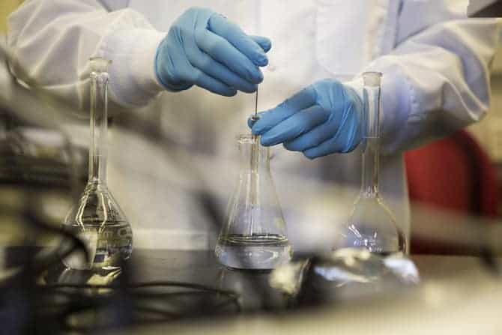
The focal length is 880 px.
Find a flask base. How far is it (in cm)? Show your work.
Location: (253, 251)
Opposite edges: (214, 251), (291, 251)
Size in pixels = 291 - 214 = 77 px
True size ≈ 8.1 cm
Depth = focal length * true size / size in pixels = 880 * 8.1 / 77 = 92.6 cm
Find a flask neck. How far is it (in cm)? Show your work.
Location: (372, 136)
Opposite edges: (370, 195), (373, 73)
Size in pixels = sqrt((373 - 370)^2 + (195 - 73)^2) = 122 px
True size ≈ 13.1 cm
Depth = focal length * true size / size in pixels = 880 * 13.1 / 122 = 94.5 cm
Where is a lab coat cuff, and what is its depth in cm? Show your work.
Location: (132, 65)
Opposite edges: (131, 28), (135, 106)
Size in pixels = sqrt((135 - 131)^2 + (106 - 28)^2) = 78 px
True size ≈ 10.7 cm
Depth = focal length * true size / size in pixels = 880 * 10.7 / 78 = 120.7 cm
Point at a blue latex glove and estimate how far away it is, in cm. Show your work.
Location: (210, 55)
Opposite edges: (158, 48), (267, 61)
Size in pixels = sqrt((267 - 158)^2 + (61 - 48)^2) = 110 px
True size ≈ 13.9 cm
Depth = focal length * true size / size in pixels = 880 * 13.9 / 110 = 111.2 cm
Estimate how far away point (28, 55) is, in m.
1.307
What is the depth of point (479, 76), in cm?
134.4
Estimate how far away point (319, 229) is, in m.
1.310
